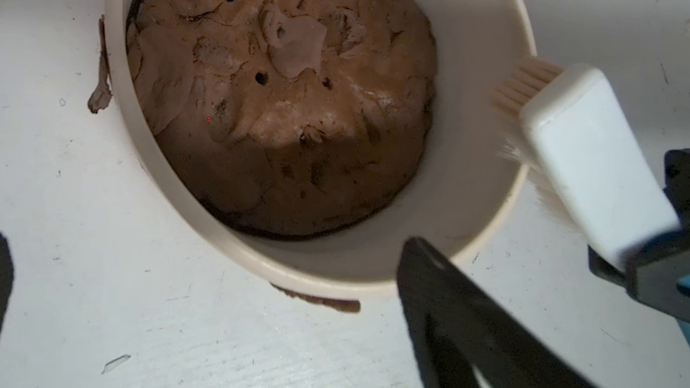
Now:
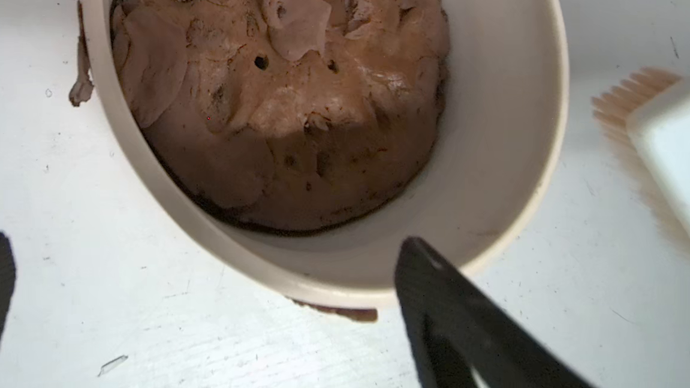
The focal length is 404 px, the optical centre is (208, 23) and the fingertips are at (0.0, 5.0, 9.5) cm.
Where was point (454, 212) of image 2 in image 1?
[436, 219]
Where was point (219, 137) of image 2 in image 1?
[221, 146]
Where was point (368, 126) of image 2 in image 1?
[360, 140]
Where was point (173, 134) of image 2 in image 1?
[180, 142]
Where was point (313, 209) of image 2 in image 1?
[307, 215]
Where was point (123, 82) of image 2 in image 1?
[137, 93]
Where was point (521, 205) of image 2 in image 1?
[493, 213]
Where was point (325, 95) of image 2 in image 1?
[320, 109]
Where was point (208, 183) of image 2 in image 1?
[211, 189]
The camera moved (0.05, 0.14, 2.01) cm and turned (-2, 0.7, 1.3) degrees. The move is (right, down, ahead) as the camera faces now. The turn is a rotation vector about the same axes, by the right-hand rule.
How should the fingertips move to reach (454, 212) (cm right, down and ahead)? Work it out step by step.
Match in image 1: (436, 219)
Lens distortion: small
Without the rotation = (436, 219) rotated by (2, -0.7, -1.3) degrees = (430, 196)
Disparity in x = 430 - 454 = -24 px
Pixels from centre = 430 - 208 = 222 px
Depth = (focal length × move right - pixels from centre × move ahead) / disparity = (404 × 0.05 - 222 × 2.01) / (-24) = (20.2 - 446.22) / (-24) = -426.02 / (-24) = 17.8 cm
Right of the camera ≈ 10.9 cm
Down from the camera ≈ 7.8 cm
From the fingertips = (right, down, depth) - fingertips = (10.9, 7.8, 17.8) - (0.0, 5.0, 9.5) = (10.9, 2.8, 8.3) cm
Between the fingers? no
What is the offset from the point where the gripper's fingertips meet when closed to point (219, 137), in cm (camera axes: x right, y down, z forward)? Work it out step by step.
Match in image 1: (221, 146)
Lens distortion: small
Without the rotation = (221, 146) rotated by (2, -0.7, -1.3) degrees = (219, 130)
Disparity in y = 130 - 137 = -7 px, too small to triangulate
Estimated depth ≈ 19.5 cm
Right of the camera ≈ 0.5 cm
Down from the camera ≈ 5.1 cm
From the fingertips = (right, down, depth) - fingertips = (0.5, 5.1, 19.5) - (0.0, 5.0, 9.5) = (0.5, 0.1, 10.0) cm
Between the fingers? no
